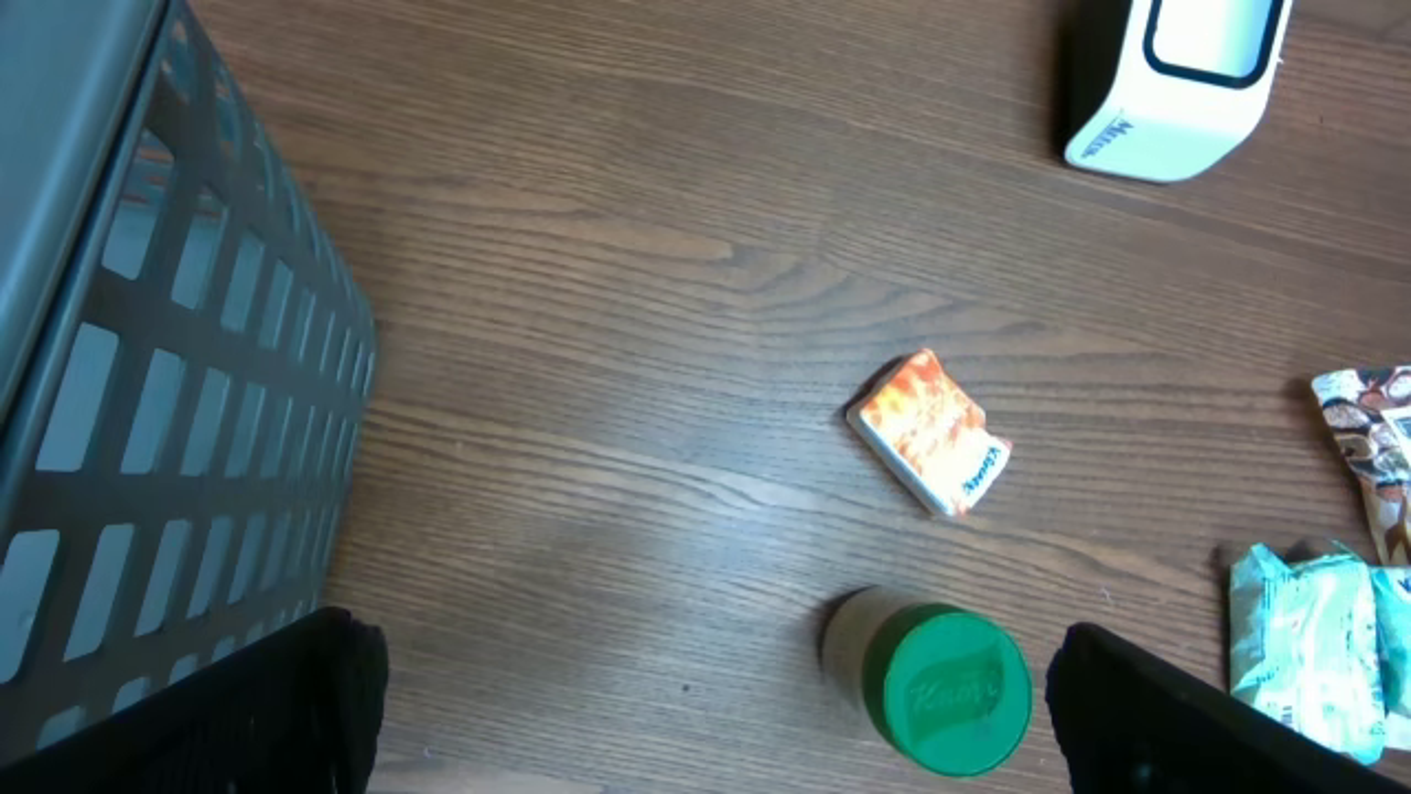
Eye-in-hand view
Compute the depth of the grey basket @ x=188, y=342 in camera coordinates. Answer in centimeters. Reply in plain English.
The grey basket @ x=188, y=342 appears at a camera distance of 15.8 centimeters.

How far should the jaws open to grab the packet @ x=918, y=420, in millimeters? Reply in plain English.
Side to side, the width of the packet @ x=918, y=420 is about 76 millimeters.

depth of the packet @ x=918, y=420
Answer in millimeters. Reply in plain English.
Relative to the camera, the packet @ x=918, y=420 sits at a depth of 364 millimeters.

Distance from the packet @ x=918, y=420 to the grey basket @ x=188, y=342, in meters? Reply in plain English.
Taking depth into account, the grey basket @ x=188, y=342 and the packet @ x=918, y=420 are 0.304 meters apart.

